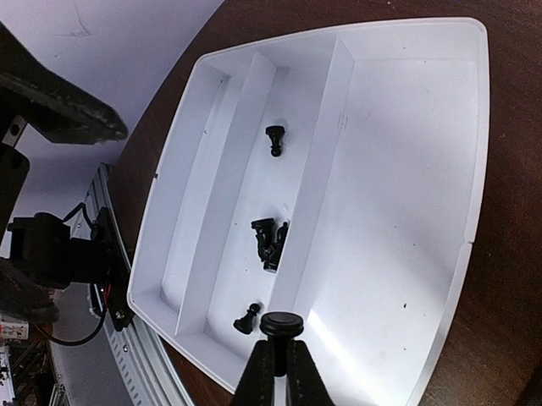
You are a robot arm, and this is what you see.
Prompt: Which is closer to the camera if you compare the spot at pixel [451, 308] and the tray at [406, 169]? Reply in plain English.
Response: Between the spot at pixel [451, 308] and the tray at [406, 169], the one more in the foreground is the spot at pixel [451, 308].

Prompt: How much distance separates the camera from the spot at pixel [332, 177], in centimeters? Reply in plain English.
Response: The camera is separated from the spot at pixel [332, 177] by 20.0cm.

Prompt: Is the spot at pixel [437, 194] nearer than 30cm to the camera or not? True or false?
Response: true

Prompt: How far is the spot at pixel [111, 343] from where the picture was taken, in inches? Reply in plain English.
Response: In this image, the depth of the spot at pixel [111, 343] is roughly 13.4in.

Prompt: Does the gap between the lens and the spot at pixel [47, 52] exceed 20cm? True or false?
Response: true

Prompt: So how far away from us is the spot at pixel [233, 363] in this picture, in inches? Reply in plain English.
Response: The depth of the spot at pixel [233, 363] is 7.9in.

